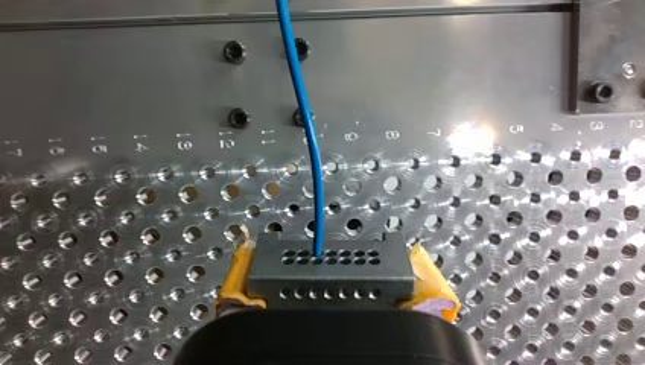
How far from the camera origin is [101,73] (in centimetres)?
21.3

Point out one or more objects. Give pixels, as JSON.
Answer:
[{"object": "grey connector", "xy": [332, 266]}, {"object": "blue cable", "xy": [312, 145]}]

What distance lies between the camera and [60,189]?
0.22 metres

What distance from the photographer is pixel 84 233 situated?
224 millimetres

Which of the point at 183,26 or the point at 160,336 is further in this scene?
the point at 160,336

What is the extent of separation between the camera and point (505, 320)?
23.9cm

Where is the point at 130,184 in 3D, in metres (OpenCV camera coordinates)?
(-0.094, -0.005, 0.221)

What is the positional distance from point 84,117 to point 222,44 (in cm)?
7.4

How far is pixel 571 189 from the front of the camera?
23.0 cm

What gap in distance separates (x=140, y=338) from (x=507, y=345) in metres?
0.19

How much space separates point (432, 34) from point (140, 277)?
184mm

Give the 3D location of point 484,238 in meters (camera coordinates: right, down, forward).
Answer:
(0.081, 0.022, 0.232)

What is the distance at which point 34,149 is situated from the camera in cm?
21.7

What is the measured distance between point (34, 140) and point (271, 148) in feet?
0.36

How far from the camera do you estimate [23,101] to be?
8.41 inches

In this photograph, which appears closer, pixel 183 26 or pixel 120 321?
pixel 183 26

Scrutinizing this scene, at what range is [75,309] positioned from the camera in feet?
0.75
